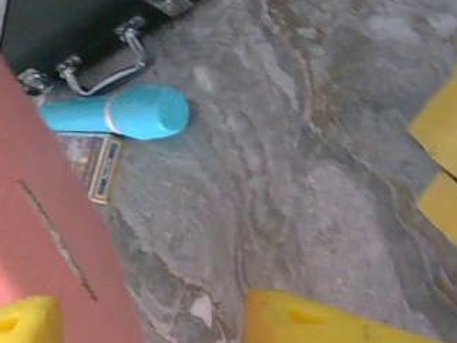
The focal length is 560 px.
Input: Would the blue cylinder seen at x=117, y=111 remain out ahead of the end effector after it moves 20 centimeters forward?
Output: yes
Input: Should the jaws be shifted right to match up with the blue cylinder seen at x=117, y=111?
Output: no
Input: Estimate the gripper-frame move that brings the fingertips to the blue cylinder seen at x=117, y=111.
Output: 2.4 centimeters to the left, 12.6 centimeters down and 34.3 centimeters forward
